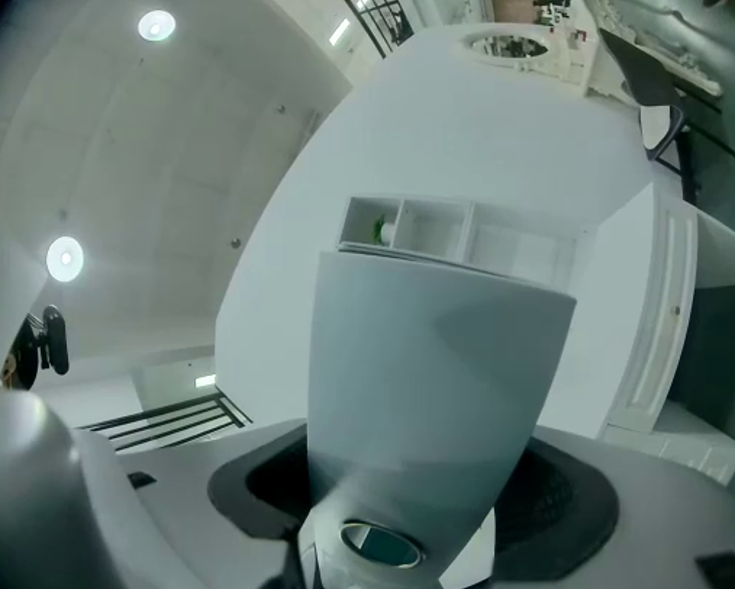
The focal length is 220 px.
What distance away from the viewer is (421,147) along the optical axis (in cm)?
115.7

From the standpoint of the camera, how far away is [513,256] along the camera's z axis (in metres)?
0.88

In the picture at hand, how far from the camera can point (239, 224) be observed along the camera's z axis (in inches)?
129.54

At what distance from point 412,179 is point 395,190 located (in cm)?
12.1

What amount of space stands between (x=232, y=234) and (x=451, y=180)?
3410mm

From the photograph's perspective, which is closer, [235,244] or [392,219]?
[392,219]

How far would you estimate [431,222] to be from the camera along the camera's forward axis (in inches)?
43.98

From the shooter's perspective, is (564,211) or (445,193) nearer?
(564,211)

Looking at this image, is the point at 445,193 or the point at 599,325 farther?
the point at 445,193

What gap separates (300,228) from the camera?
163.9 cm

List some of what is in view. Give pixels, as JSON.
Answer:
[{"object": "panel", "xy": [429, 376]}]

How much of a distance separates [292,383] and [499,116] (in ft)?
7.24

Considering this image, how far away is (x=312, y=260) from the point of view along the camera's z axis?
154.0 cm

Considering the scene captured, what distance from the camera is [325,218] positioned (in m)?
1.51

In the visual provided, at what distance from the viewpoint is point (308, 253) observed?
1567 millimetres

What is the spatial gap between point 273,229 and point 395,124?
1.26 meters

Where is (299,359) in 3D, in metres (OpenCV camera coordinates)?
(-0.504, 0.462, 1.550)

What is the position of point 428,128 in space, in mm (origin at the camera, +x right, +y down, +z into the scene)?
(335, -1024, 1138)
